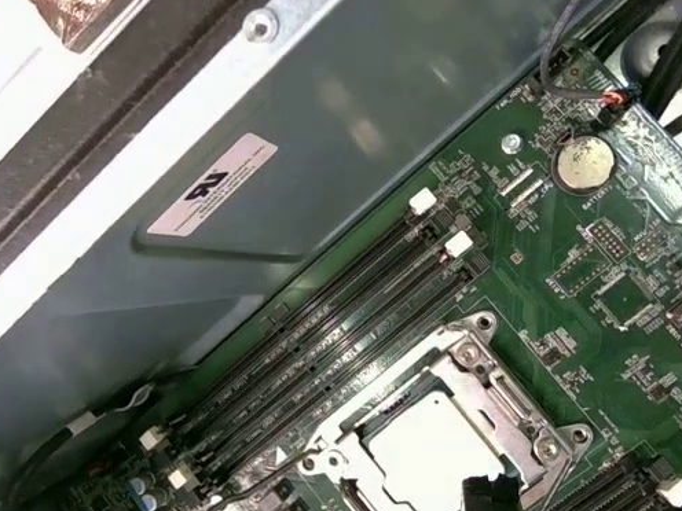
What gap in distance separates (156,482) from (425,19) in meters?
0.220

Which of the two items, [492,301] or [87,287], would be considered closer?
[87,287]

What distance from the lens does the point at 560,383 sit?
0.655 feet

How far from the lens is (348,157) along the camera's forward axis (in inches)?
6.23

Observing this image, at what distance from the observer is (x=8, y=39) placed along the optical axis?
0.290 m

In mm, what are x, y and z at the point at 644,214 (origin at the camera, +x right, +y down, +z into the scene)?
(111, -15, 194)

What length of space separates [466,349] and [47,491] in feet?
0.600

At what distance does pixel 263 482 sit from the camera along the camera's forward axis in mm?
227

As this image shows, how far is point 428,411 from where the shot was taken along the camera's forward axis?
0.669 feet

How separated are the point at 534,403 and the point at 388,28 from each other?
0.486ft

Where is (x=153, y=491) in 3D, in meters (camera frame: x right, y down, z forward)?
(-0.082, 0.104, 0.238)

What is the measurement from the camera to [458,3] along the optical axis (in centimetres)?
12.2

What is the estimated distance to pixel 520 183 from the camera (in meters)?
0.206

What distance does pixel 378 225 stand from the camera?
21.8 centimetres

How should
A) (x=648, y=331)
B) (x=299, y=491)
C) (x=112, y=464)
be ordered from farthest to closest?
(x=112, y=464)
(x=299, y=491)
(x=648, y=331)

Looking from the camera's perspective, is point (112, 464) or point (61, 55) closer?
point (112, 464)

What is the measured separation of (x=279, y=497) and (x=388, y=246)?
4.45 inches

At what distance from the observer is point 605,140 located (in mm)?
197

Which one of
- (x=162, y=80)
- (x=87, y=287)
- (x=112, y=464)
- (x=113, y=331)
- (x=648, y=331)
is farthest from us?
(x=112, y=464)

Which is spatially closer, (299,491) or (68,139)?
(68,139)

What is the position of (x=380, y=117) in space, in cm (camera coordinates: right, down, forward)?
(1.1, -3.7, 14.9)

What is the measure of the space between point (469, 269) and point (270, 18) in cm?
13.7

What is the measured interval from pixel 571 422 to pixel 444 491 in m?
0.055
